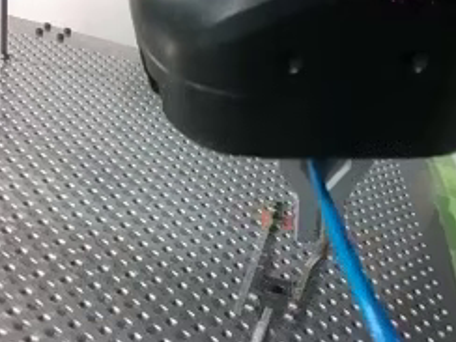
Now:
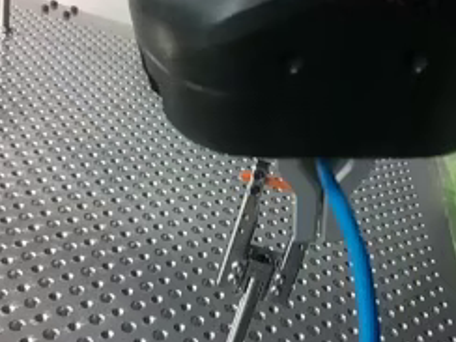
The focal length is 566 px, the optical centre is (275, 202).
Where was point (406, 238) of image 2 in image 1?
[404, 247]
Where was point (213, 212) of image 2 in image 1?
[219, 231]
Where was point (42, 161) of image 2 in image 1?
[50, 189]
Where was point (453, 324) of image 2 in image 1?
[452, 330]
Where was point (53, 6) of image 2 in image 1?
[47, 29]
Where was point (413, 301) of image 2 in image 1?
[414, 310]
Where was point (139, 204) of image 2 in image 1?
[147, 228]
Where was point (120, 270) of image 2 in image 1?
[134, 294]
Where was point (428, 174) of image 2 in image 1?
[422, 181]
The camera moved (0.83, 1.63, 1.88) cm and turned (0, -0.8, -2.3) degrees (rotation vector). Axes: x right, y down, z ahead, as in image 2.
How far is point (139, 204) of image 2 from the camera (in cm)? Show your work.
In image 1: (147, 228)
Lens distortion: small
Corrected for the turn = (147, 228) rotated by (0, 0.8, 2.3) degrees = (154, 223)
Disparity in y = 223 - 204 = 19 px
Pixels from centre = 223 - 202 = 21 px
Depth = (focal length × move down - pixels from centre × move ahead) / disparity = (566 × 1.63 - 21 × 1.88) / 19 = (922.58 - 39.48) / 19 = 883.1 / 19 = 46.5 cm
